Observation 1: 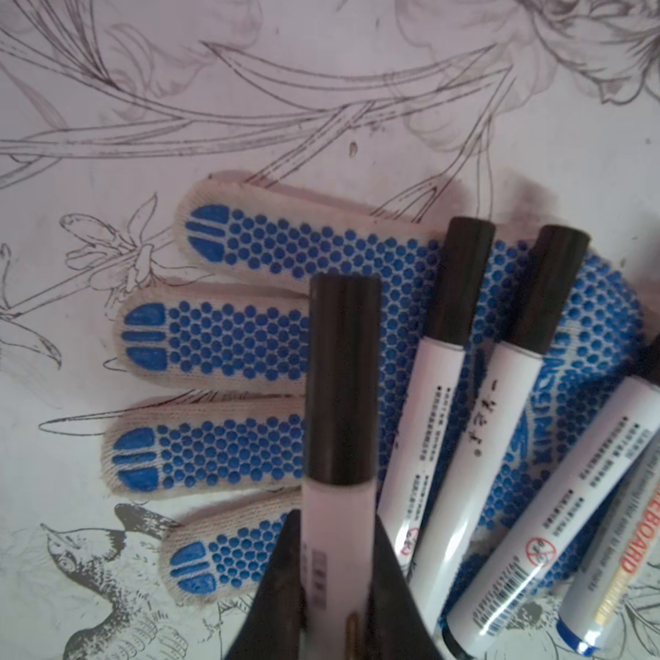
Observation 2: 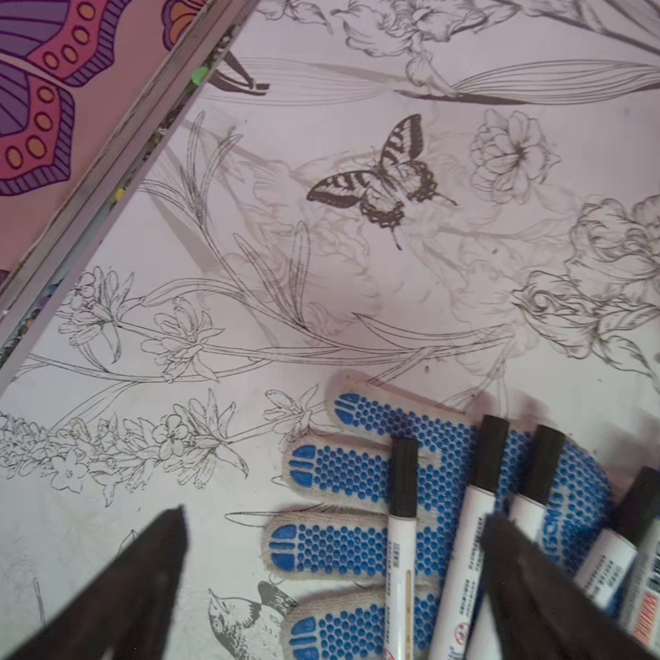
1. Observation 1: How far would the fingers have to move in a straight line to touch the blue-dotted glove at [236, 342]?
57 millimeters
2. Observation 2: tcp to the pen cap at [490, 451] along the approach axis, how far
75 millimeters
